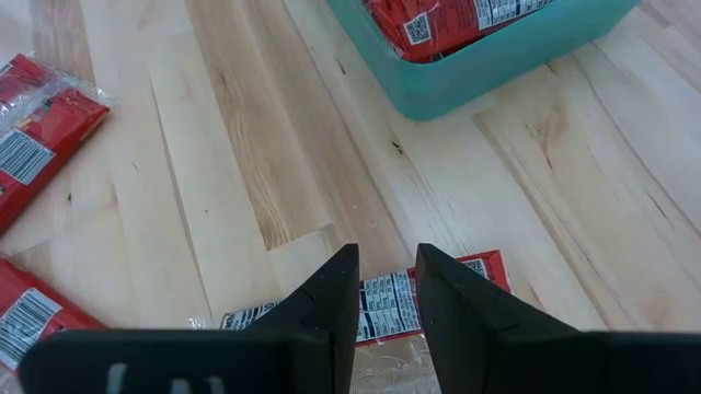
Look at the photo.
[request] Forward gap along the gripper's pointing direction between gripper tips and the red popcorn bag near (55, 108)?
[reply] About 17.2 centimeters along the axis.
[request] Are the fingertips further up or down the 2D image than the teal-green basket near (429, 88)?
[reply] In the 2D image, the fingertips appear further down.
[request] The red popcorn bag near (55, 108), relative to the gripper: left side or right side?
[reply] Going by the photo, left.
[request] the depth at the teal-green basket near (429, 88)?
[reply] Around 19.3 centimeters.
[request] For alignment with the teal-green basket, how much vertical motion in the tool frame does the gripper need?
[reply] Move 4.5 centimeters up.
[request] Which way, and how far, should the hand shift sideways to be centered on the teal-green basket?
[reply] Probably 2.9 centimeters right.
